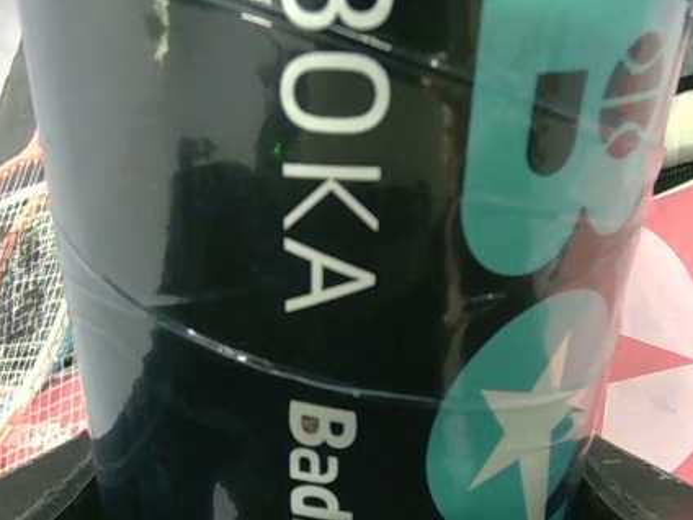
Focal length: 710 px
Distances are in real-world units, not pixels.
Give an estimate of the distance between pixel <679, 340> and pixel <329, 17>. Pixel <679, 340> and pixel <329, 17> are 8.8 inches apart.
Compare the depth of pixel <546, 391> and pixel <679, 340>. Which is farther? Comparing how far pixel <546, 391> and pixel <679, 340> are from the camera, the farther is pixel <679, 340>.
Of pixel <682, 195> and pixel <250, 352>, which has the smaller depth? Of pixel <682, 195> and pixel <250, 352>, the shallower in depth is pixel <250, 352>.
So how far away from us is pixel <329, 17> in this picture? The camera sees pixel <329, 17> at a depth of 2.1 inches.
Could you tell me how far apart pixel <682, 195> and pixel <561, 342> really are? The distance of pixel <682, 195> from pixel <561, 342> is about 8.3 inches.
Find the depth of pixel <567, 332>. The depth at pixel <567, 332> is 2.7 inches.
Tell me how far into the scene pixel <561, 342> sits, measured from the camera. Measured from the camera, pixel <561, 342> is 2.7 inches away.
